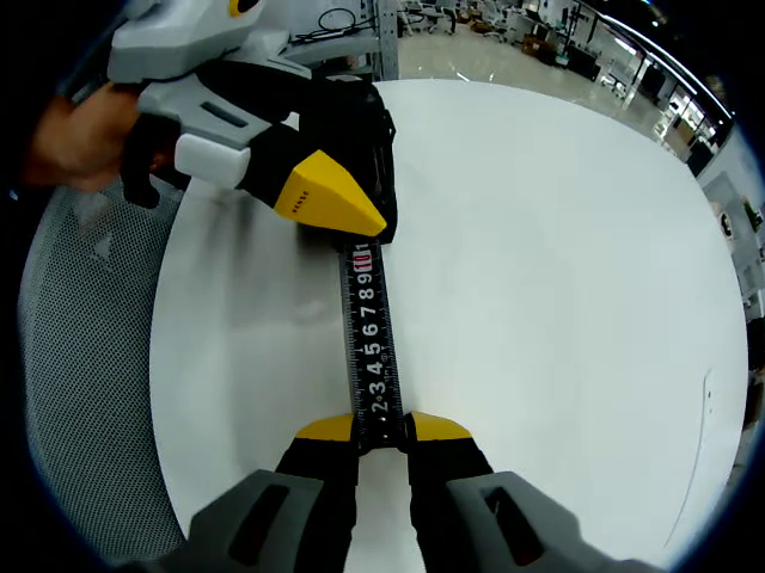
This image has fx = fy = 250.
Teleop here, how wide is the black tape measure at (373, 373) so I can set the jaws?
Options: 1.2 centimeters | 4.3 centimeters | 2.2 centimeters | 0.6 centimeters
2.2 centimeters
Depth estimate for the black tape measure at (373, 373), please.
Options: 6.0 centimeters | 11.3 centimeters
11.3 centimeters
